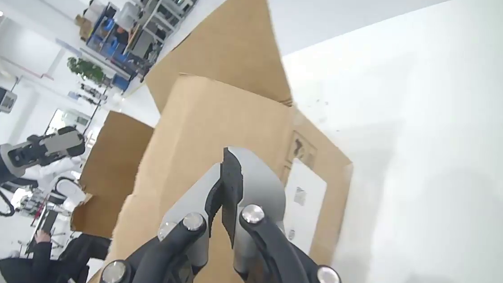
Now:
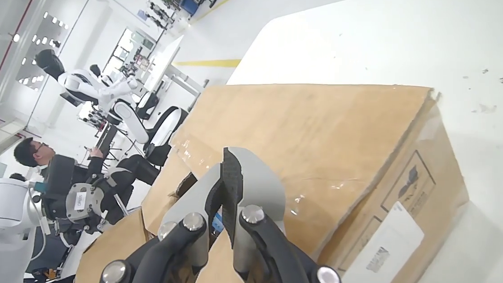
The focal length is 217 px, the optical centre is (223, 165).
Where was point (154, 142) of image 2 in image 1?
hidden
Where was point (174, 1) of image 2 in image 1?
[105, 80]
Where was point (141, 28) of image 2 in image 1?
[73, 107]
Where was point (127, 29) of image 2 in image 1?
[58, 110]
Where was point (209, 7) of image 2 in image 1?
[139, 82]
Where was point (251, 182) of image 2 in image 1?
moved
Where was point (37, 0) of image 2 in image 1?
out of view
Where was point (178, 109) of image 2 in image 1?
hidden
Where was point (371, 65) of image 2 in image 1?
hidden
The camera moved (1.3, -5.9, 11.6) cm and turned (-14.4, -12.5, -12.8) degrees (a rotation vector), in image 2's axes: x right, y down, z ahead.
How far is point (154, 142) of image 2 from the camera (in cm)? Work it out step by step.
In image 1: hidden, so can't triangulate
Depth by eye ~ 210.9 cm
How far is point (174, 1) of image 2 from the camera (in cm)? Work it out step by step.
In image 1: (105, 80)
Lens distortion: too large to triangulate
Depth by eye ~ 489.0 cm
